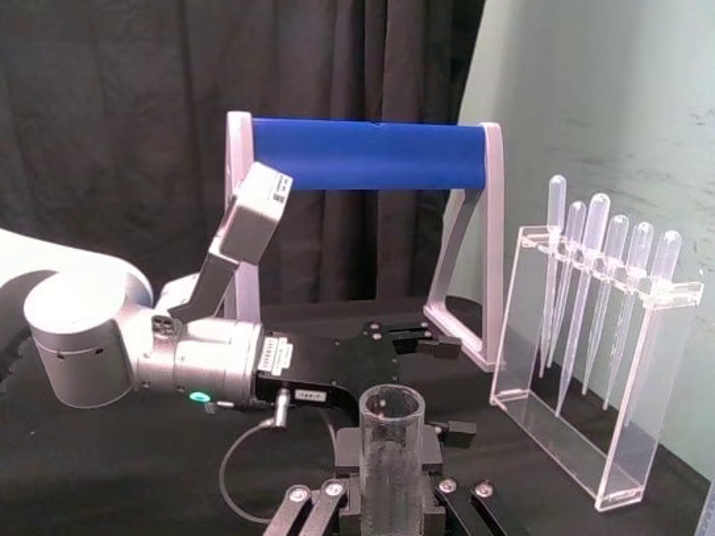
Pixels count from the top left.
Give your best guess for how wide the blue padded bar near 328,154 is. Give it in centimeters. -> 6.7 cm
